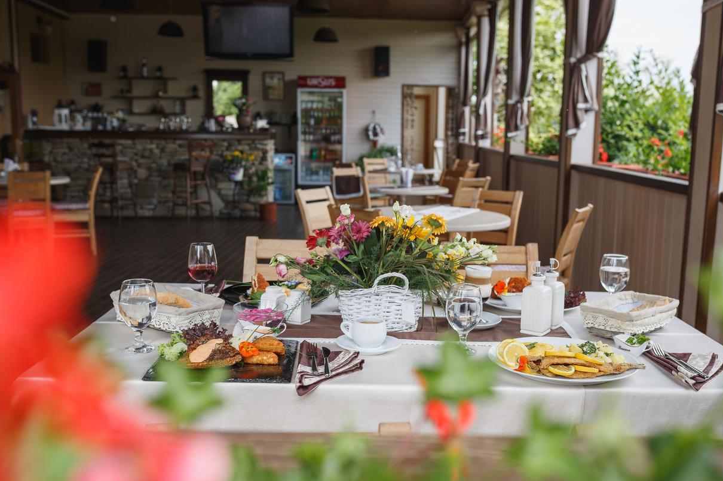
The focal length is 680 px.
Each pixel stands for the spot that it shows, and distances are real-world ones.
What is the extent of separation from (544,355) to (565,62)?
472 cm

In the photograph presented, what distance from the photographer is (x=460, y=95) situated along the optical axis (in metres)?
13.1

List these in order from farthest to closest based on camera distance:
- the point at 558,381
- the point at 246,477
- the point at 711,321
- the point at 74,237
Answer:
the point at 74,237 → the point at 711,321 → the point at 558,381 → the point at 246,477

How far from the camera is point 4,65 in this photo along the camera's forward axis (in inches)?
432

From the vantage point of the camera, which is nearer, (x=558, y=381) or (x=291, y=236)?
(x=558, y=381)

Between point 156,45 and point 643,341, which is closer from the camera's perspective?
point 643,341

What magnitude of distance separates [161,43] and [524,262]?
12.0m

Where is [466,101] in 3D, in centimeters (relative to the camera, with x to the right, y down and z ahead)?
(191, -251, 1236)

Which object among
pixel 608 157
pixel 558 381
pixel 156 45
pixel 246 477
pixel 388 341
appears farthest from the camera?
pixel 156 45

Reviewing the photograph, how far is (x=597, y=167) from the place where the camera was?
5.20 metres

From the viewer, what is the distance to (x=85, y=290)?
18.7 ft

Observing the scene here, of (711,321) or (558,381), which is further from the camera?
(711,321)

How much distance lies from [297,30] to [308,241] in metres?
11.9

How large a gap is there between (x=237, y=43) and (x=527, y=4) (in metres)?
4.61

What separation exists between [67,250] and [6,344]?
773 centimetres

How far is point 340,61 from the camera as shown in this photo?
13.6 metres

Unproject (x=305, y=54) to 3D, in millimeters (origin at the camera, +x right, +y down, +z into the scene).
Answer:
(-1095, -3661, 13431)

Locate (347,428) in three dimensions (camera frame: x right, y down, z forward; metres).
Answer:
(-0.01, 0.12, 0.44)

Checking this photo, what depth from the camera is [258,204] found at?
34.3 ft

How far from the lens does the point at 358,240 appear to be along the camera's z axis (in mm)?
2008

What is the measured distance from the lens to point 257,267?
9.53 feet

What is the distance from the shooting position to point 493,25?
32.3ft

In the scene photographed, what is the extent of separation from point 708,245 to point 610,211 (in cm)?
154
